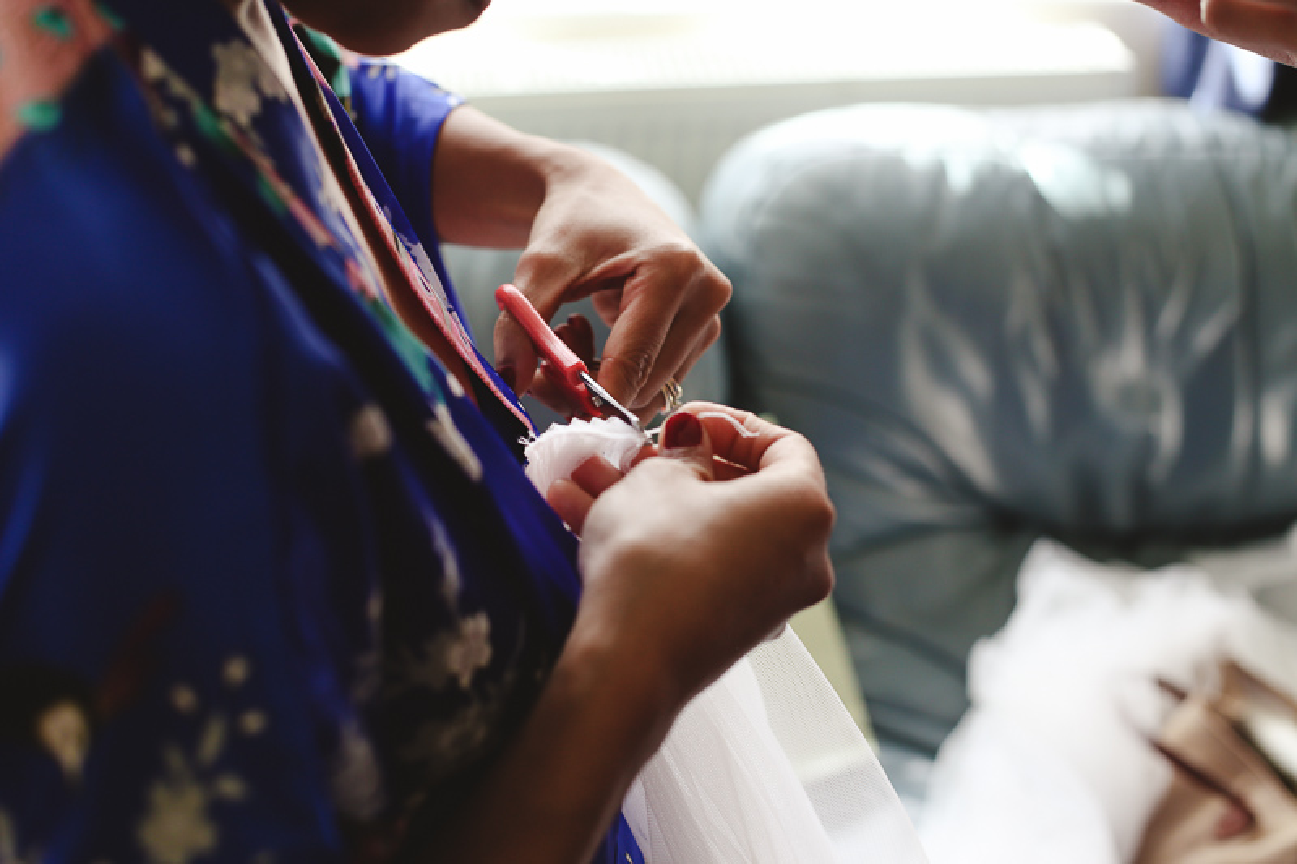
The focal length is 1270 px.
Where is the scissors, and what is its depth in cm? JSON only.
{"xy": [563, 360], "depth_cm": 54.1}
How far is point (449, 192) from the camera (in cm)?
65.9
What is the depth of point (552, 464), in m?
0.48
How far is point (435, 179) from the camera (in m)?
0.66
